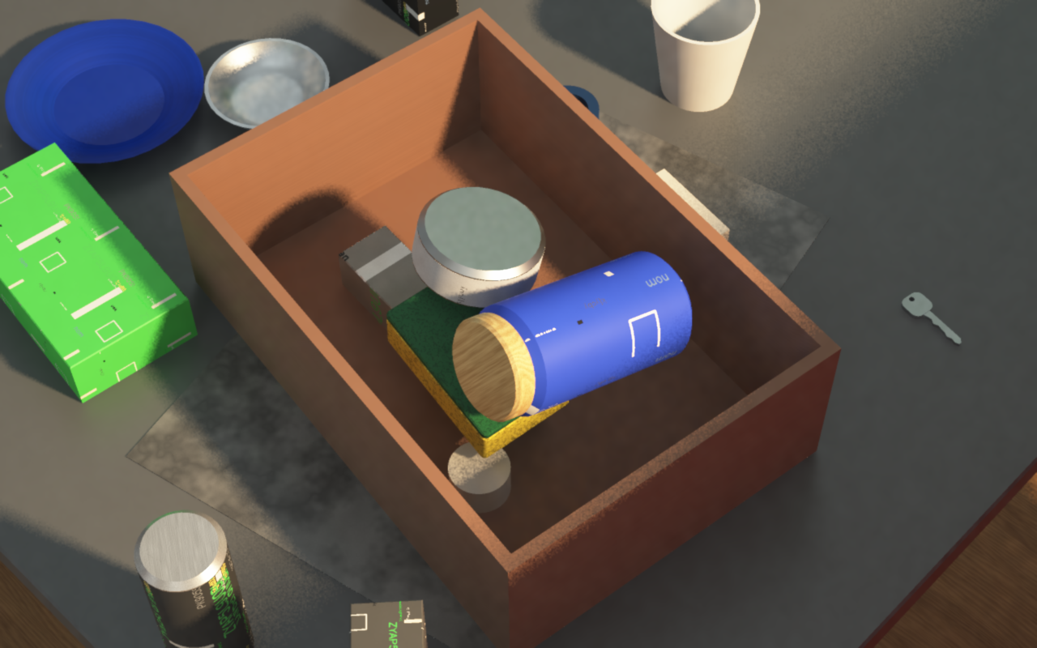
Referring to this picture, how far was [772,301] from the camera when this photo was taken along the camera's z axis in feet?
3.759

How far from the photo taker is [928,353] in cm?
126.7

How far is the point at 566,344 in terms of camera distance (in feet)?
3.573

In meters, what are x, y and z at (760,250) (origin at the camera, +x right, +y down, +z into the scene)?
(0.178, -0.054, 1.321)

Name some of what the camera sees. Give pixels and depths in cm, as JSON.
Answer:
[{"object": "plate", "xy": [104, 90], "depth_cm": 141.6}, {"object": "bowl", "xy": [263, 80], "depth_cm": 142.1}]

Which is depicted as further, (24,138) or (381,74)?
(24,138)

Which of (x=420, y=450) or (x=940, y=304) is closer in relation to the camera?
(x=420, y=450)

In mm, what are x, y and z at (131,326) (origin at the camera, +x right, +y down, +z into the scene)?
(-265, 1, 1232)

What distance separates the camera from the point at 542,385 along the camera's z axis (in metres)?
1.084

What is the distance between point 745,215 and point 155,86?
47.4 cm

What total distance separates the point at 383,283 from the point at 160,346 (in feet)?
0.535

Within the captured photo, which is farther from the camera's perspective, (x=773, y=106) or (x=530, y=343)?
(x=773, y=106)

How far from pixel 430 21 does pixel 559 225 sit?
23.0cm

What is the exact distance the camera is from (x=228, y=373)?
125.9 cm

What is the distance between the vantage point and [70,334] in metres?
1.228

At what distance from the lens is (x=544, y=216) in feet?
4.388

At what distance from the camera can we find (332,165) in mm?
1302

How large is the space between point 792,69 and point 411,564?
0.528 m
